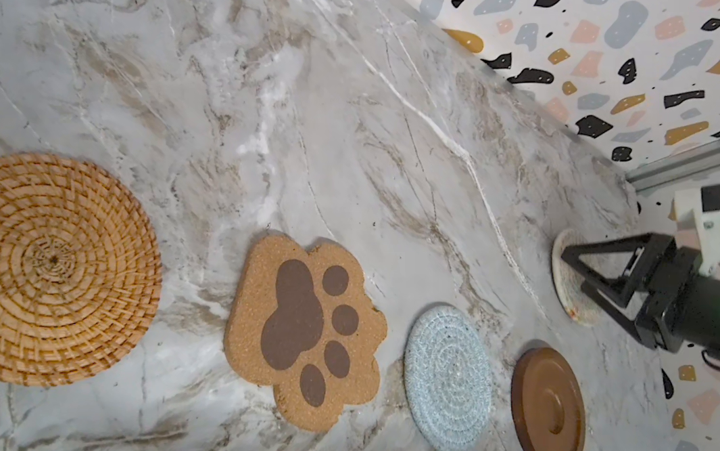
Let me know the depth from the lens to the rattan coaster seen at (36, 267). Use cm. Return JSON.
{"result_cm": 19.5}
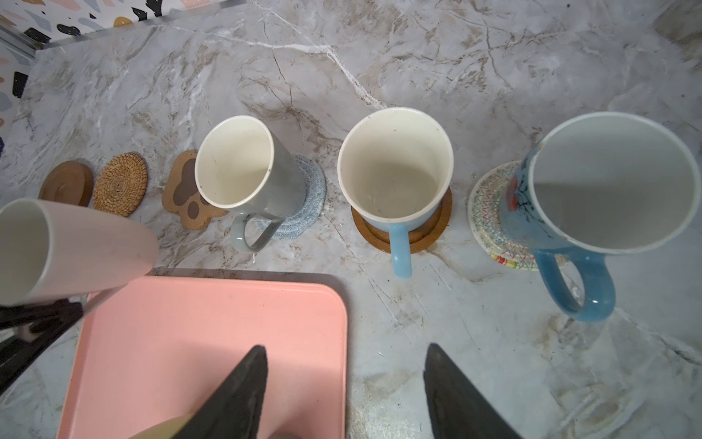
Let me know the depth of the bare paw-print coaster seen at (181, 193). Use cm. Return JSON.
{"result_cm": 35.5}
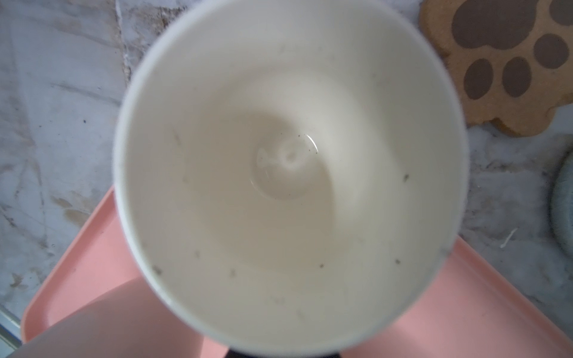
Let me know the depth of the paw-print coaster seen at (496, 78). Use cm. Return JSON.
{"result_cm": 13.9}
